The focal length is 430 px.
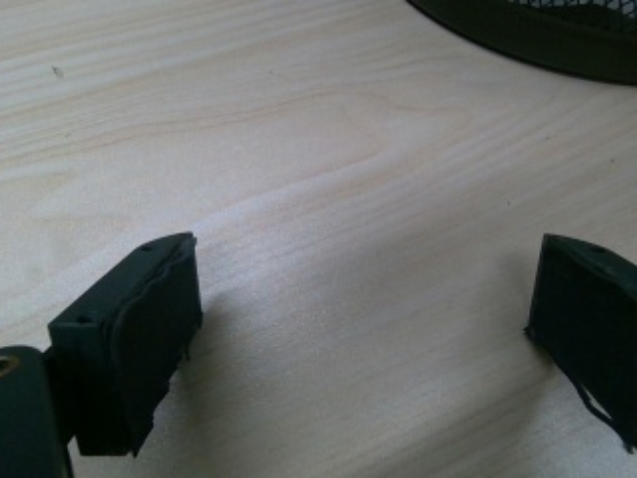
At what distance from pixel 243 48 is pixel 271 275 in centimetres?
8.7

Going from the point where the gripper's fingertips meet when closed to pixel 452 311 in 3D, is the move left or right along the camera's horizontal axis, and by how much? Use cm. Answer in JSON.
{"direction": "right", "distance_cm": 2.0}

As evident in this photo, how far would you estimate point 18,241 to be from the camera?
0.118m

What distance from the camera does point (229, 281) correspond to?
4.35 inches

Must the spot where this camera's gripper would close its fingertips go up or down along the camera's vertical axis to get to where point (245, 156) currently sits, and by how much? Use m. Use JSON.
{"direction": "up", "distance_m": 0.032}

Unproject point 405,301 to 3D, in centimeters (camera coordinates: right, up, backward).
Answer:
(2.1, -1.6, -10.7)

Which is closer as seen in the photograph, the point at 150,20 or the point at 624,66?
the point at 624,66

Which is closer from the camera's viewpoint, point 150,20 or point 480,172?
point 480,172

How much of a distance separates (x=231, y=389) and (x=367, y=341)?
0.033m

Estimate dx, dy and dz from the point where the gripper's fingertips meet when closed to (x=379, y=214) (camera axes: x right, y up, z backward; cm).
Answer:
(0.4, 1.4, -0.6)

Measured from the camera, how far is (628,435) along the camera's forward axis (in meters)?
0.065

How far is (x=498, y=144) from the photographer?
12.9 centimetres

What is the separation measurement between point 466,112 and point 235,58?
0.080 meters

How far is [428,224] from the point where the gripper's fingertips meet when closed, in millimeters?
21

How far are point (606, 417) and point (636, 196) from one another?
0.064 meters

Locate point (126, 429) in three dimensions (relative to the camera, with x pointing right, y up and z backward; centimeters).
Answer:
(-2.8, -2.8, -6.4)

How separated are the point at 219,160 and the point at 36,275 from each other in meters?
0.057

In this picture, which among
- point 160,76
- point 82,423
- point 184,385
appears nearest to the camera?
point 82,423

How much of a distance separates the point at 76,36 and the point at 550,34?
0.163m

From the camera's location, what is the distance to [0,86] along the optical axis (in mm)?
146

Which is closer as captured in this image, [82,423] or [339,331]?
[82,423]

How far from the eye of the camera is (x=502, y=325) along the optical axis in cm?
10.3

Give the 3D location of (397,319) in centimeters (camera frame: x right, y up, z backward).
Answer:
(1.9, -2.0, -10.5)

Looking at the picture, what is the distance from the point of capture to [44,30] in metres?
0.159

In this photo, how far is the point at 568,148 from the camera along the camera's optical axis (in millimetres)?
128

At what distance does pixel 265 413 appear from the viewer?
0.313ft

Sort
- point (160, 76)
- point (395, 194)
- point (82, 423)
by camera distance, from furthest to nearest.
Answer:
point (160, 76), point (395, 194), point (82, 423)
